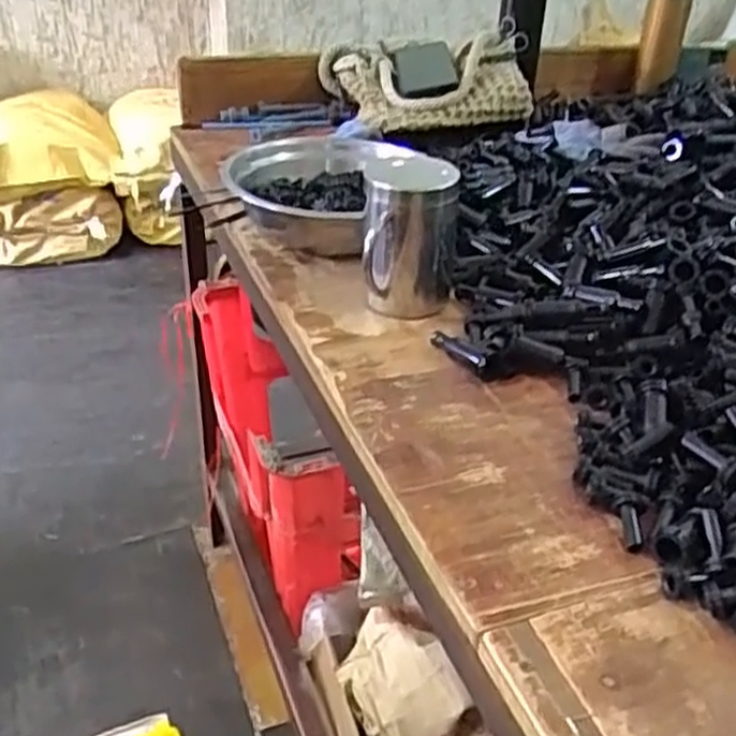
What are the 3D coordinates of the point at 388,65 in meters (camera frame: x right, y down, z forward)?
(0.028, -0.403, 1.115)

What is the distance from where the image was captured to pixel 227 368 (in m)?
1.24

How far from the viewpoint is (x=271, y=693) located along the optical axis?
1.22 metres

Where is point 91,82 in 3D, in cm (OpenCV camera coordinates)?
(-87.8, -90.8, 266.6)

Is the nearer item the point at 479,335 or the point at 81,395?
the point at 479,335

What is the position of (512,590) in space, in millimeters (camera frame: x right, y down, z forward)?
(80, 124, 469)

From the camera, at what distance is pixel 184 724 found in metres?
1.21

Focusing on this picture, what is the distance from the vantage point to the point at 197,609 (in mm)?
1341

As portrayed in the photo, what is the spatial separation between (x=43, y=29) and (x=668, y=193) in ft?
7.53

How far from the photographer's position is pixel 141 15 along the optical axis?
2.65 m

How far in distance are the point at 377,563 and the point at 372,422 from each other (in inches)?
10.96

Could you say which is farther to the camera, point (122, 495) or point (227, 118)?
point (122, 495)

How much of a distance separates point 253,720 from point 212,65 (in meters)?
0.91

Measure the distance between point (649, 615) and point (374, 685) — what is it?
1.795ft

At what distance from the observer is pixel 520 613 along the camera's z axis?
18.01 inches

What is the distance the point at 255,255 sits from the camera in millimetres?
808

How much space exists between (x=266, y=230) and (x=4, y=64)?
197.6cm

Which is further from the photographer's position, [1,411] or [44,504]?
[1,411]

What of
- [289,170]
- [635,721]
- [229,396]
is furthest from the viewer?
[229,396]

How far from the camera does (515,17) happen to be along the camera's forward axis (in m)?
1.13

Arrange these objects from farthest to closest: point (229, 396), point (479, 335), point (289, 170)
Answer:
point (229, 396), point (289, 170), point (479, 335)

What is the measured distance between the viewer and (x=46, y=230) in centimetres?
224.8

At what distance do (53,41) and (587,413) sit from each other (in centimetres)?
246.2
